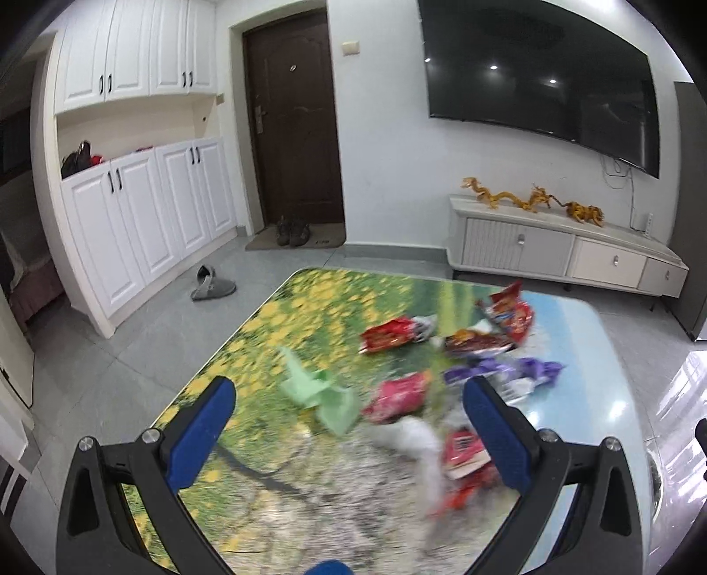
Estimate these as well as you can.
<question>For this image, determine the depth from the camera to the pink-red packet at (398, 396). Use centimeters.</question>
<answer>23cm</answer>
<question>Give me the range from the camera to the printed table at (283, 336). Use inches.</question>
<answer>14in</answer>
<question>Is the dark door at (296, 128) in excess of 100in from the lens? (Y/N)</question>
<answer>N</answer>
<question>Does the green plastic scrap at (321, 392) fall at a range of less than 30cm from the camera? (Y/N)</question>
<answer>Y</answer>
